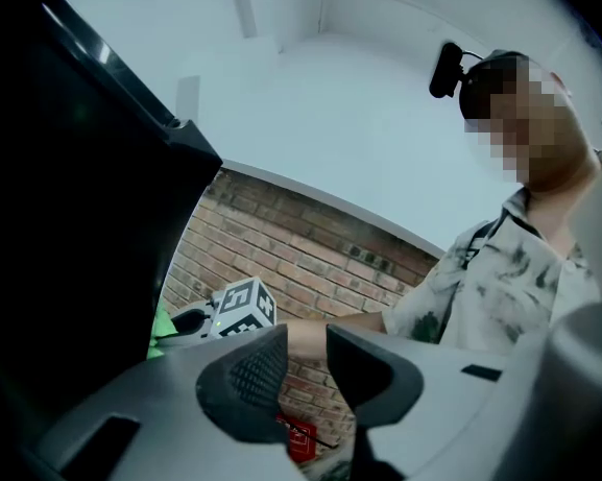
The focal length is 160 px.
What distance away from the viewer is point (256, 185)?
0.670 m

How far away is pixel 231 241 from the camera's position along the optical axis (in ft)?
2.053

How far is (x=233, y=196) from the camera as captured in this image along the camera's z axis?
26.17 inches

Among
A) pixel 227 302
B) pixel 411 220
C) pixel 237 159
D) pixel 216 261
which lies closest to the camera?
pixel 227 302

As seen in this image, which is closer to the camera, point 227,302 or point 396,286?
point 227,302

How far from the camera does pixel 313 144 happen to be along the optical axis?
0.521 m

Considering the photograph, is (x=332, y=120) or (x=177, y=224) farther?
(x=332, y=120)

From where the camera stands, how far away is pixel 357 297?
0.564 meters

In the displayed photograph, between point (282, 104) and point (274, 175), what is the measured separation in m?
0.354

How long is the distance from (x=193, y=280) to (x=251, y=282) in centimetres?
55.7

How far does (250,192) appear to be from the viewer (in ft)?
2.179

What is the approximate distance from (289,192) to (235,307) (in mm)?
552

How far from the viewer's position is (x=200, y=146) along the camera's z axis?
11.8 cm

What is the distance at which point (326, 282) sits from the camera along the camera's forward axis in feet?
1.907

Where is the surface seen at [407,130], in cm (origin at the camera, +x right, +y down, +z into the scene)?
(43.8, -46.4, 50.5)

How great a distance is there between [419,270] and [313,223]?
500 millimetres

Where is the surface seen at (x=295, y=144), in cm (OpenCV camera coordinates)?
(-2.1, -34.9, 52.4)

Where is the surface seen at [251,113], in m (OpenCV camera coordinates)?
(-0.211, -0.541, 0.555)

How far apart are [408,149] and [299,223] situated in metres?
0.535

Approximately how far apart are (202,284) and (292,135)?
0.699 metres

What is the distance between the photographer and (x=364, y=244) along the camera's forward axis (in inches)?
23.60

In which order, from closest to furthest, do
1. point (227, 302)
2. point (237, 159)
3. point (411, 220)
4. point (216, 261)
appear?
point (227, 302) → point (411, 220) → point (237, 159) → point (216, 261)

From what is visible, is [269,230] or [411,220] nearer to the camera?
[411,220]
